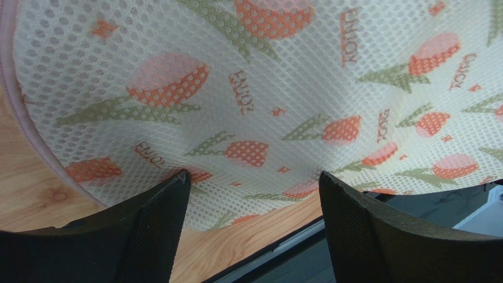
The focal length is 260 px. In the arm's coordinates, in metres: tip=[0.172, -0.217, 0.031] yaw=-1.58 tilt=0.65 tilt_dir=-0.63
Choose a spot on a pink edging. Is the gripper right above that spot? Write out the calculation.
Pink edging: pixel (18, 108)
Spot straight below the gripper: (253, 176)
Gap right in the image ≈ -0.097 m
Gap up in the image ≈ 0.048 m
Image right, in the arm's axes = (cos(yaw), sin(yaw)) = (cos(-1.58), sin(-1.58)) = (-0.009, -1.000)
Image up, in the arm's axes = (-sin(yaw), cos(yaw)) = (1.000, -0.009)
Move = gap right × image right + gap up × image up = -0.097 × (-0.009, -1.000) + 0.048 × (1.000, -0.009) = (0.049, 0.097) m
New position = tip + move = (0.172, -0.217) + (0.049, 0.097) = (0.221, -0.120) m
Length of the move = √(0.049² + 0.097²) = 0.109 m
Lined up (within 0.02 m)? 0.109 ≥ 0.02, so no
